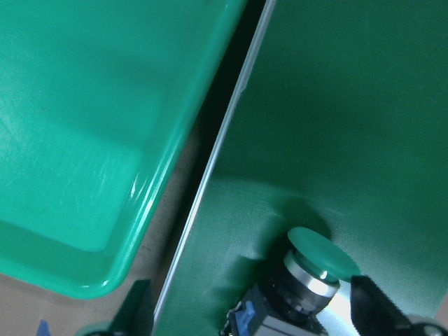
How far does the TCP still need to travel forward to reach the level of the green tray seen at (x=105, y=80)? Approx. 5.9 centimeters
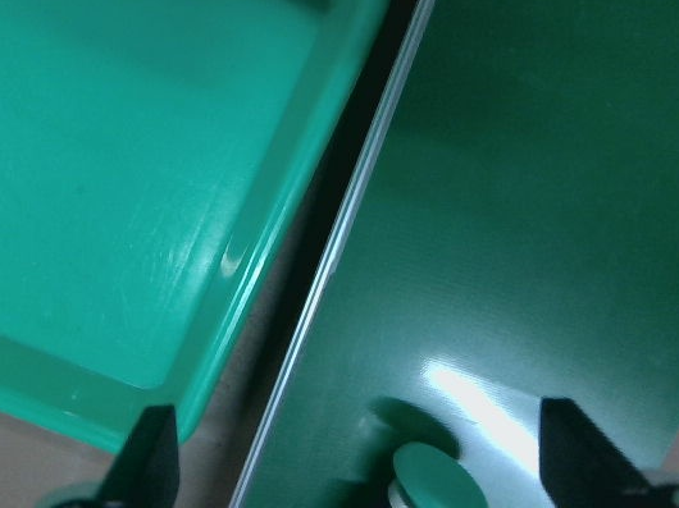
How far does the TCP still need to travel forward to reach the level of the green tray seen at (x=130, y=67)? Approx. 10.8 centimeters
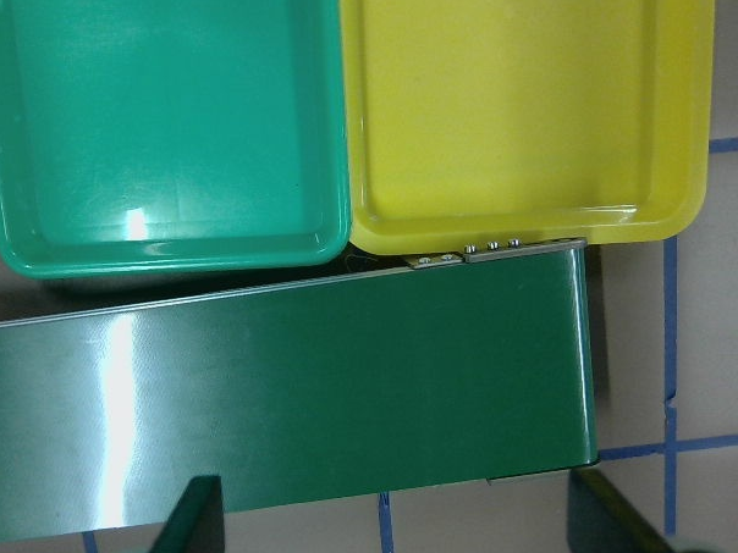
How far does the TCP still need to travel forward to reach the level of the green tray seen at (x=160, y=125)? Approx. 26.6 centimeters
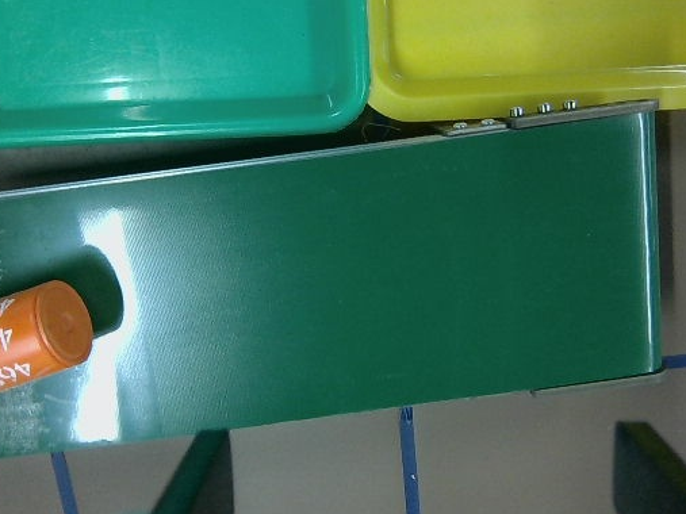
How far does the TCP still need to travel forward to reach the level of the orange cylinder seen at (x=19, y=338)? Approx. 15.4 centimeters
